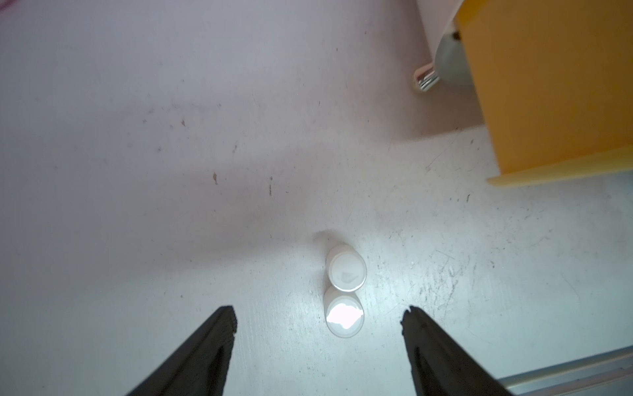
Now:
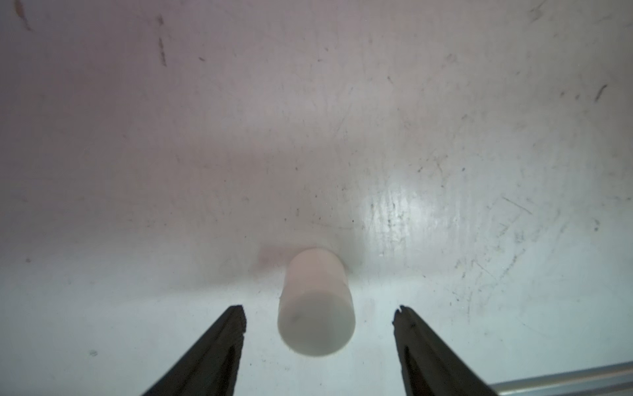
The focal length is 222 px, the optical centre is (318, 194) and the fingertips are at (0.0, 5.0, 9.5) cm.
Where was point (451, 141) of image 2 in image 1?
[403, 222]
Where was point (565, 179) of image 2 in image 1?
[466, 239]
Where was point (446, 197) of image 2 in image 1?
[406, 251]
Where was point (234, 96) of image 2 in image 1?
[299, 206]
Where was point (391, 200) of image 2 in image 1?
[377, 254]
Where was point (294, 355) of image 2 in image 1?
[328, 363]
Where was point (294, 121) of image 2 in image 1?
[327, 216]
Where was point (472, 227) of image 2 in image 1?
[424, 268]
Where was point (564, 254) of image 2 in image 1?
[481, 283]
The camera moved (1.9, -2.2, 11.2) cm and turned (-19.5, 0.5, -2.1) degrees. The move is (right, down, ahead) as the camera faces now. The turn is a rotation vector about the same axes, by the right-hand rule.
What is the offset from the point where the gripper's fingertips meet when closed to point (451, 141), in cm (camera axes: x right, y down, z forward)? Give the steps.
Match in image 1: (403, 222)
Lens distortion: small
With the camera's turn undone = (403, 222) rotated by (19.5, -0.5, 2.1) degrees = (402, 149)
Disparity in x = 402 − 451 = -49 px
Pixels from centre = 402 − 318 = 84 px
Depth = (focal length × move right − pixels from centre × move ahead) / disparity = (222 × 1.9 − 84 × 11.2) / (-49) = (421.8 − 940.8) / (-49) = -519 / (-49) = 10.6 cm
Right of the camera ≈ 6.4 cm
Down from the camera ≈ -2.3 cm
Offset = (right, down, depth) − fingertips = (6.4, -2.3, 10.6) − (0.0, 5.0, 9.5) = (6.4, -7.3, 1.1) cm
Would the fingertips close on that exact spot? no
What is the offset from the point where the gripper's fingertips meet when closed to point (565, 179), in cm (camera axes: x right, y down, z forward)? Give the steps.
Match in image 1: (466, 239)
Lens distortion: small
With the camera's turn undone = (466, 239) rotated by (19.5, -0.5, 2.1) degrees = (461, 168)
Disparity in x = 461 − 565 = -104 px
Pixels from centre = 461 − 318 = 143 px
Depth = (focal length × move right − pixels from centre × move ahead) / disparity = (222 × 1.9 − 143 × 11.2) / (-104) = (421.8 − 1601.6) / (-104) = -1179.8 / (-104) = 11.3 cm
Right of the camera = (x − centre x) × depth / focal length = (565 − 318) × 11.3 / 222 = 12.6 cm
Down from the camera = (y − centre y) × depth / focal length = (179 − 194) × 11.3 / 222 = -0.8 cm
Offset = (right, down, depth) − fingertips = (12.6, -0.8, 11.3) − (0.0, 5.0, 9.5) = (12.6, -5.8, 1.8) cm
Would the fingertips close on that exact spot? no
